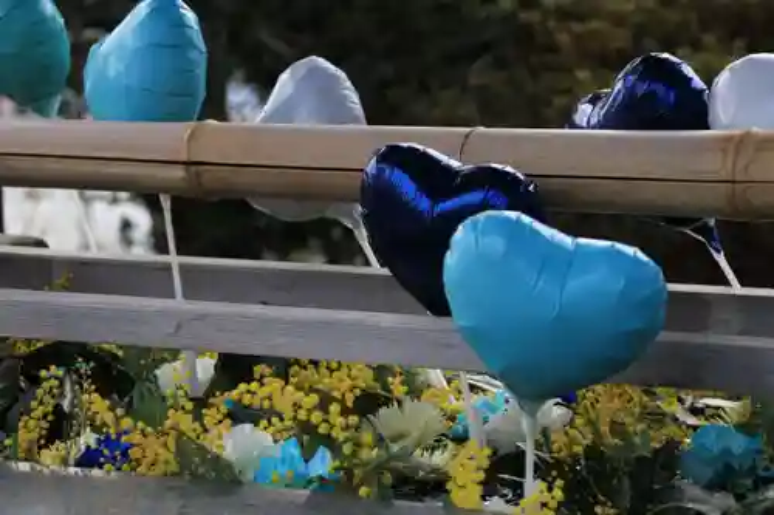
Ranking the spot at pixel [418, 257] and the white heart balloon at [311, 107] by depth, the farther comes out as the white heart balloon at [311, 107].
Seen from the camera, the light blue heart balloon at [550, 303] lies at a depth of 6 feet.
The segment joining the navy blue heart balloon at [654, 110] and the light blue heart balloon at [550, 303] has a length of 1 foot.
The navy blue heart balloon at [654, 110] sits 6 feet from the camera.
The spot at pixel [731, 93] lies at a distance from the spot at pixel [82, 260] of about 3 feet.
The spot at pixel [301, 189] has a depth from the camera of 6 feet.
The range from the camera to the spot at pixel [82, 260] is 8 feet.
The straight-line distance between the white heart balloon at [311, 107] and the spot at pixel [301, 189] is 1 foot.
